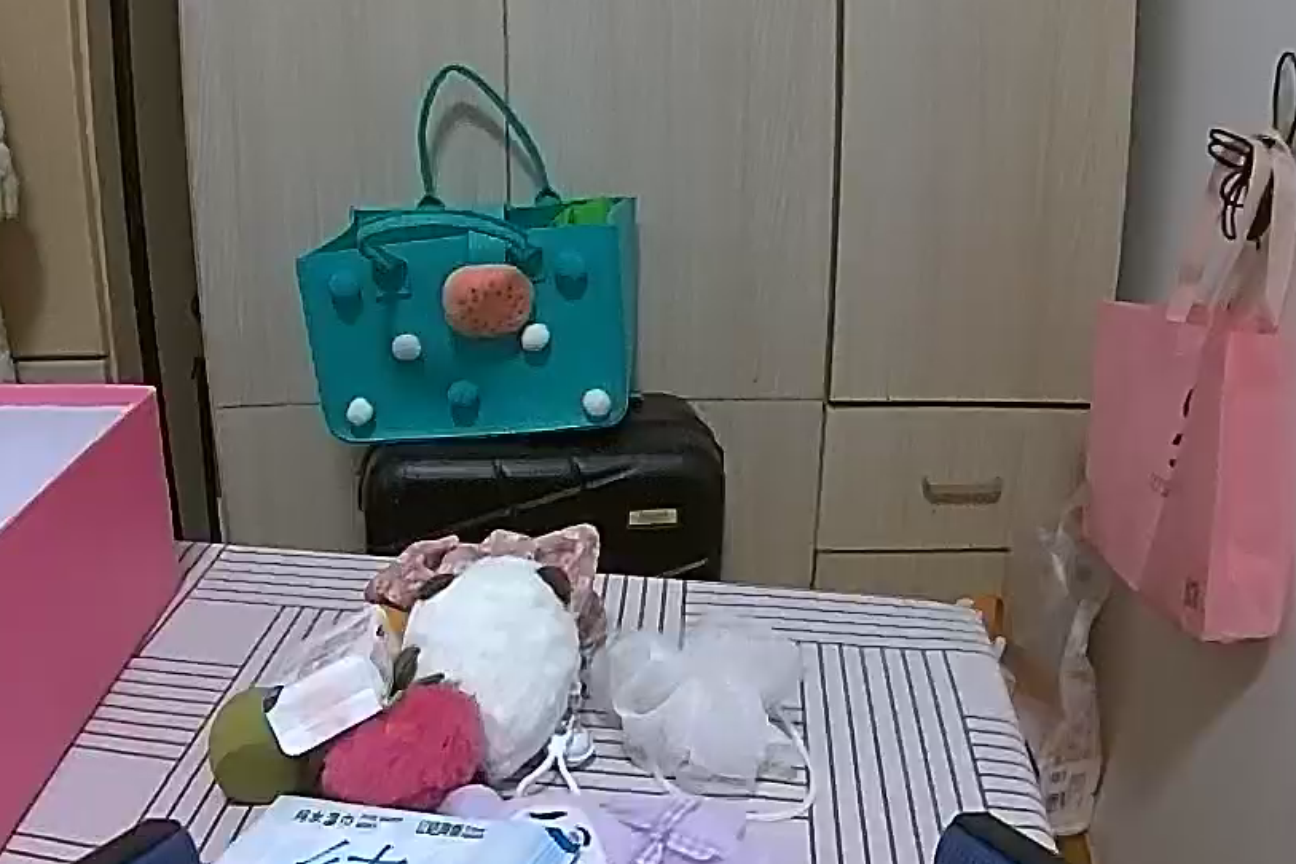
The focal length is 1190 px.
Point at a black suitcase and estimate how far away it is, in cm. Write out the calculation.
Position in the image: (544, 482)
Opposite edges: (359, 468), (724, 489)
Apparent size = √((724 − 359)² + (489 − 468)²) = 366 px
Actual size ≈ 35.2 cm
Depth = focal length × actual size ÷ apparent size = 1190 × 35.2 ÷ 366 = 114.4 cm
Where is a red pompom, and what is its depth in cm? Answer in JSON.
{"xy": [402, 751], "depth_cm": 39.9}
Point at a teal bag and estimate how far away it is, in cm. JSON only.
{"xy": [466, 332], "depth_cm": 107.4}
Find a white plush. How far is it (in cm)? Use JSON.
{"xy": [501, 644], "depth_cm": 44.3}
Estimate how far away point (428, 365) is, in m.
1.113
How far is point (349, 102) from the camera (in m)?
1.180
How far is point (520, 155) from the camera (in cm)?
120.1
